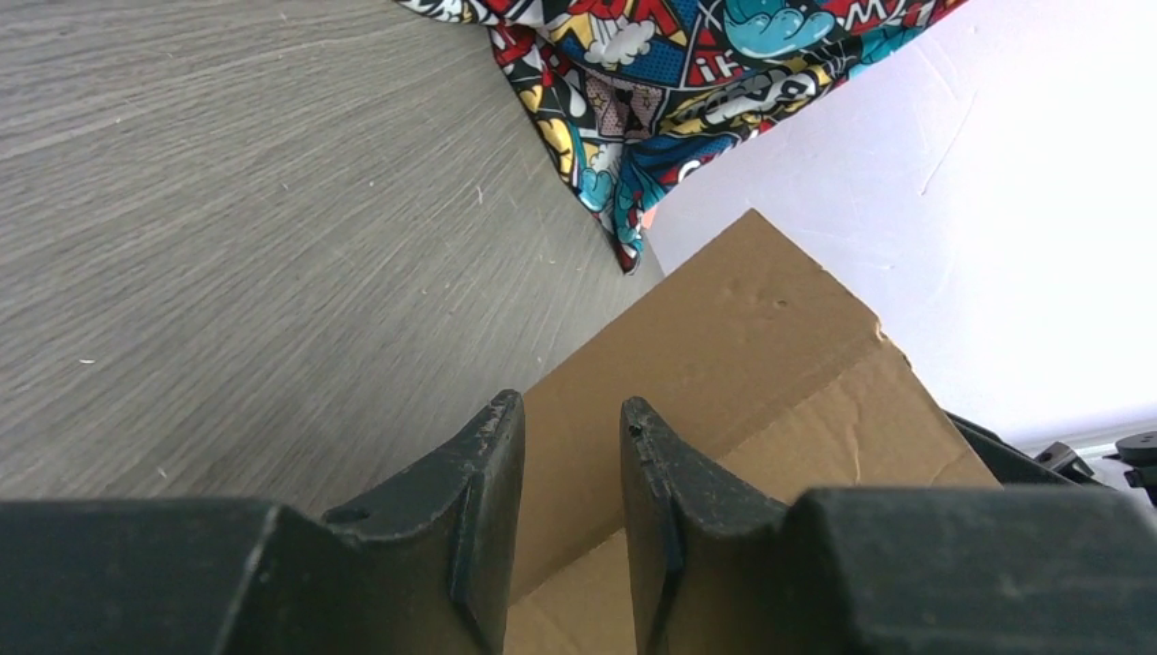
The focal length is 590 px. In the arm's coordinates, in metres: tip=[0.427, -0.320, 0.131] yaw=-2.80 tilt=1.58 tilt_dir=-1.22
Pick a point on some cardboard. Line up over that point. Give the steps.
Cardboard: at (749, 347)
Going straight down, the gripper lands at: (281, 501)
Error right in the image ≈ 0.013 m
Error up in the image ≈ 0.008 m
Image right, in the arm's axes = (cos(yaw), sin(yaw)) = (cos(-2.80), sin(-2.80)) = (-0.942, -0.335)
Image up, in the arm's axes = (-sin(yaw), cos(yaw)) = (0.335, -0.942)
Move = error right × image right + error up × image up = 0.013 × (-0.942, -0.335) + 0.008 × (0.335, -0.942) = (-0.010, -0.012) m
Goal = tip + move = (0.427, -0.320) + (-0.010, -0.012) = (0.417, -0.332) m
Distance to move = √((-0.010)² + (-0.012)²) = 0.016 m
Lined up before the move (within 0.02 m)? 0.016 < 0.02, so yes
